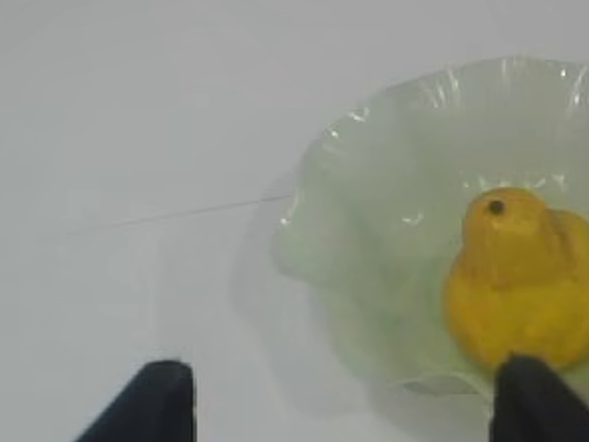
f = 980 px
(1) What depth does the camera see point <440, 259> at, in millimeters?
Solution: The camera is 470 mm from point <440, 259>.
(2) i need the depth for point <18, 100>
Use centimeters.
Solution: Maybe 62.3 cm.
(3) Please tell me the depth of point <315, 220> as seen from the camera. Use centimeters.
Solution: Estimated at 45.1 cm.
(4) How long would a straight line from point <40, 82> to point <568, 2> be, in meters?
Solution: Approximately 0.345 m.
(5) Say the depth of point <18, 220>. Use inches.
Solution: Somewhere near 21.2 in.
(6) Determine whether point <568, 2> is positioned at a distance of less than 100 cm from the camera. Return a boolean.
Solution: true
